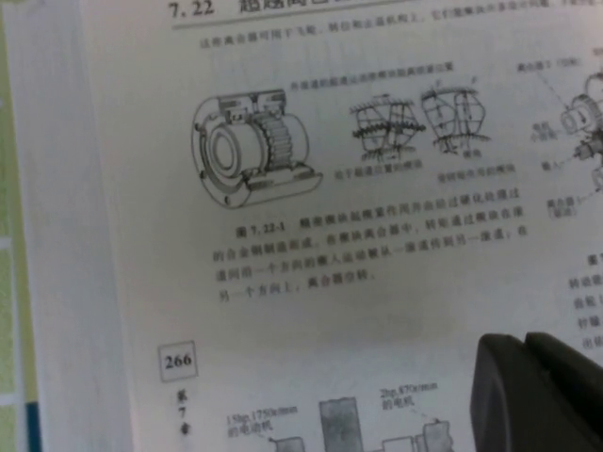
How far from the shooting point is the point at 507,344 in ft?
0.344

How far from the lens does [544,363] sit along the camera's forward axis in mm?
96

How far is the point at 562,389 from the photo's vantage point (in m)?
0.090

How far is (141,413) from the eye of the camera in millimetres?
140

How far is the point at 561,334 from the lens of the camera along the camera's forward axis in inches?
6.25

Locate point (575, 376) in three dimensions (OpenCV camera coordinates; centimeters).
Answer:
(4.4, 2.3, 9.2)

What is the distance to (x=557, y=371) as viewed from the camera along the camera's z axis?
0.308ft

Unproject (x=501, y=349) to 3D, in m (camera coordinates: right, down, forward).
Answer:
(0.036, 0.021, 0.102)

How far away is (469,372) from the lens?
154mm

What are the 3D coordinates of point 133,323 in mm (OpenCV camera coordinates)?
(-42, 23, 145)

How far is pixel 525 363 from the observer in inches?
3.78

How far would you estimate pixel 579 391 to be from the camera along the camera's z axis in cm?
8.9
